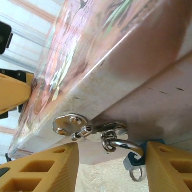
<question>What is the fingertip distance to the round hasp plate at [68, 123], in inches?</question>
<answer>1.3 in</answer>
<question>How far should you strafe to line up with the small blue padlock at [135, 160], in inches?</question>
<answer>0.6 in right</answer>
